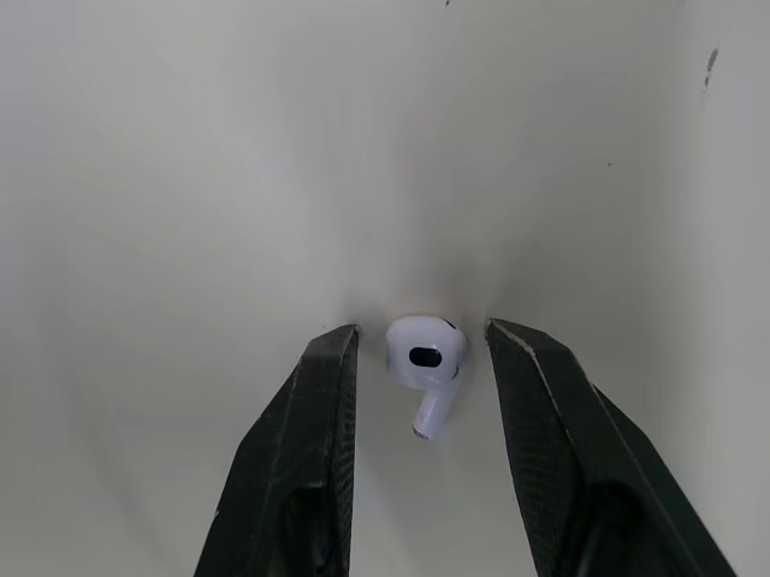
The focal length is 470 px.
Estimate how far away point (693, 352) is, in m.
0.10
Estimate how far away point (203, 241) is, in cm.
9.9
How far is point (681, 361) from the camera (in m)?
0.10
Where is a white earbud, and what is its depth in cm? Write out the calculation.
Position in the image: (426, 348)
Edges: (426, 316), (426, 438)
Size in the image = 438 - 316 = 122 px
Actual size ≈ 2.8 cm
Distance from the camera = focal length · actual size / size in the image = 470 · 2.8 / 122 = 10.8 cm
